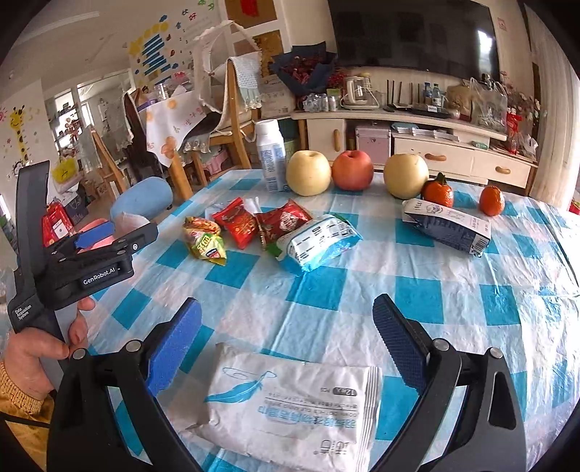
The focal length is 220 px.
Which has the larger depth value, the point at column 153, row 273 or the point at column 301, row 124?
I think the point at column 301, row 124.
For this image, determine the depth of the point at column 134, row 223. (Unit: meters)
That's 0.410 m.
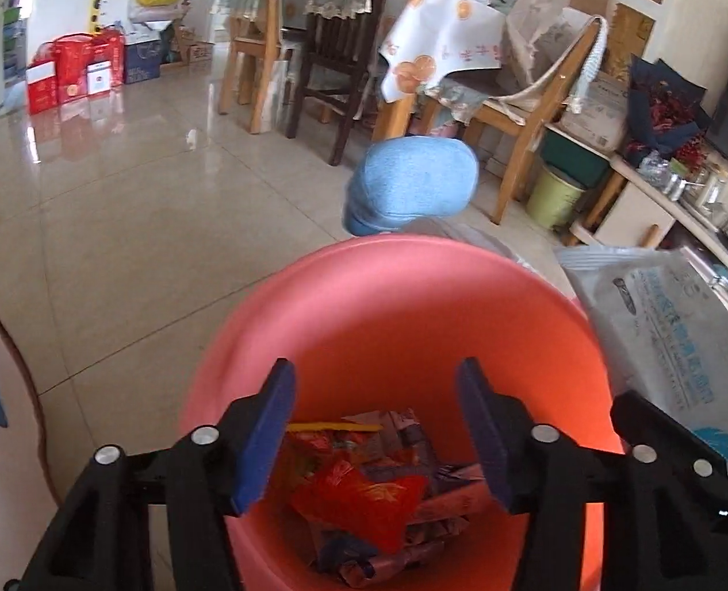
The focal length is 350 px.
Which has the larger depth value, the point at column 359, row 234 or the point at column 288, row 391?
I think the point at column 359, row 234.
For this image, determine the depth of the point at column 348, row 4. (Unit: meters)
That's 0.818 m.
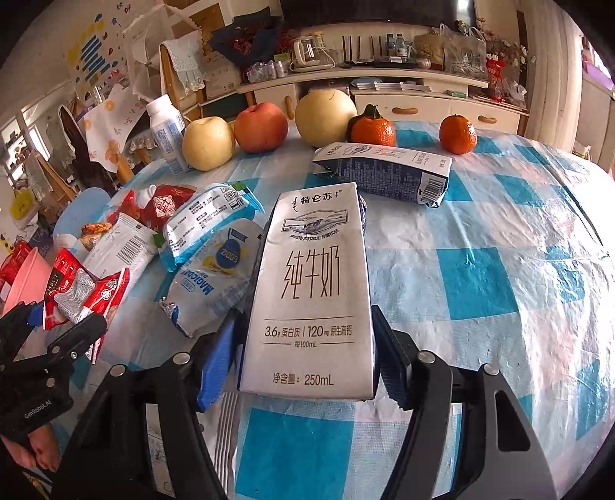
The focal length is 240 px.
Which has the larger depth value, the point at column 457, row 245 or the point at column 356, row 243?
I think the point at column 457, row 245.
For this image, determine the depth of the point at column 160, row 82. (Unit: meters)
That's 0.856 m.
